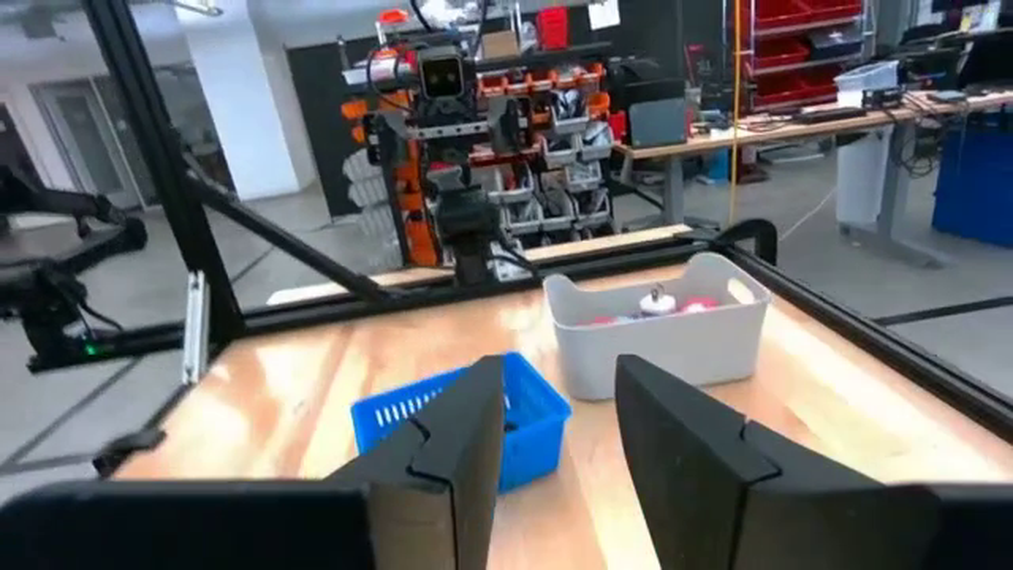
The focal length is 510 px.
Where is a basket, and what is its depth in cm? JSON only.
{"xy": [701, 345], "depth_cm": 45.0}
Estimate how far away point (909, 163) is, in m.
2.59
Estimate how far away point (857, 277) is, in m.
2.52
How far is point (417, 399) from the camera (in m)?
0.44
